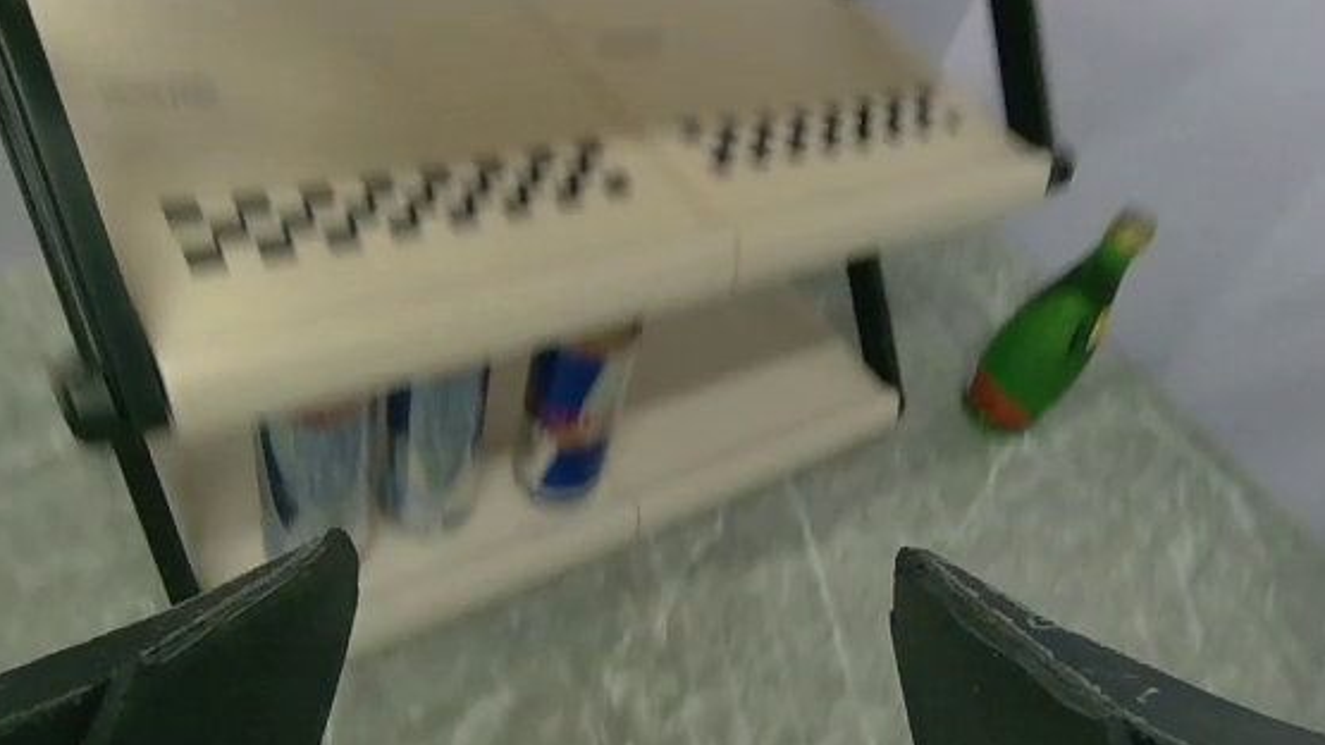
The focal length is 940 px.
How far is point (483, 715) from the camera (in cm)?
48.1
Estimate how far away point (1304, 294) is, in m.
0.727
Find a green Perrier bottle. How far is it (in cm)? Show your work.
Position in the image: (1039, 352)
Endpoints: (974, 418), (1150, 242)
Span in the image = √((1150 - 974)² + (418 - 242)²) = 249 px
Actual span ≈ 17.3 cm
Depth = focal length · actual span / span in the image = 940 · 17.3 / 249 = 65.3 cm
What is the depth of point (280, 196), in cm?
35.2
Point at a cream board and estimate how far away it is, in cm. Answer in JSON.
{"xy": [227, 91], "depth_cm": 38.2}
